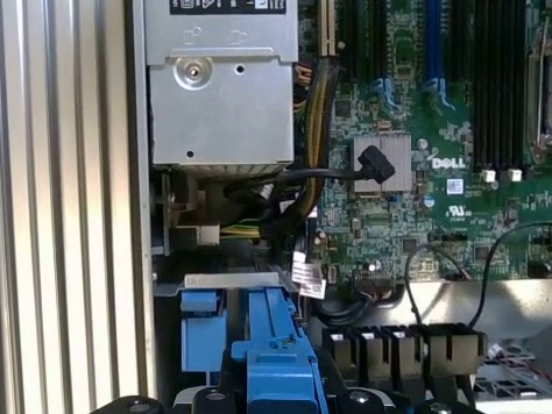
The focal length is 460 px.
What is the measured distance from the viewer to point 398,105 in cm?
36.5

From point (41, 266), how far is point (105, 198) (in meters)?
0.08

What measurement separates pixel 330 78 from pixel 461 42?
0.15 m

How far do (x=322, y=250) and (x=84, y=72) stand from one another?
236 millimetres

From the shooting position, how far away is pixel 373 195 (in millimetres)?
360

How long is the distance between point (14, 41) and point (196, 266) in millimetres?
265

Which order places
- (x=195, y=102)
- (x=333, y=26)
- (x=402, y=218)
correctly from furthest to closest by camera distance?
(x=402, y=218) → (x=333, y=26) → (x=195, y=102)

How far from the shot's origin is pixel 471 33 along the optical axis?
0.37 metres

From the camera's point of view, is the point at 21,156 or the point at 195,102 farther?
the point at 21,156

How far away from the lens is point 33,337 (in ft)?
1.18

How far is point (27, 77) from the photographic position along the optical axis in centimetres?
35.7

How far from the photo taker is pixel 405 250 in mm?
369

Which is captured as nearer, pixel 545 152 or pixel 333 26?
pixel 333 26

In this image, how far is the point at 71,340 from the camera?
361mm

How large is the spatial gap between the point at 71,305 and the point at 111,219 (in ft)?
0.26

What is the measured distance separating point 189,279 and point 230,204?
0.13 metres

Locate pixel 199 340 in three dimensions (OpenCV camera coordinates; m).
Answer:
(-0.036, 0.064, 0.213)

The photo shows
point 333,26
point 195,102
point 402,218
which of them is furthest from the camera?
point 402,218

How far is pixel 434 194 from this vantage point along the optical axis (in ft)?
1.22

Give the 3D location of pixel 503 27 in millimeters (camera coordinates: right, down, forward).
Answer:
(173, -137, 371)

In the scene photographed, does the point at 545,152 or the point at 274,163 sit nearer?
the point at 274,163

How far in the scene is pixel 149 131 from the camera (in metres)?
0.20

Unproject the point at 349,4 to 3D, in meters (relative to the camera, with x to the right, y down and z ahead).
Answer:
(0.054, -0.151, 0.356)
